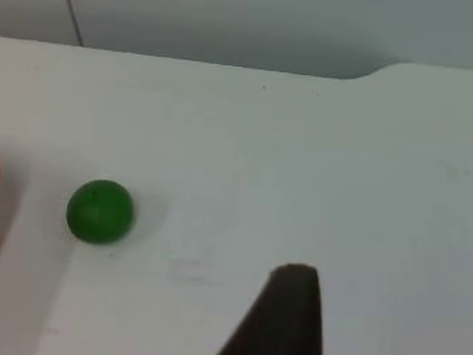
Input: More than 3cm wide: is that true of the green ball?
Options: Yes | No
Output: Yes
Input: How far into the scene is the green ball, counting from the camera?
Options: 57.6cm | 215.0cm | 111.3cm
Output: 57.6cm
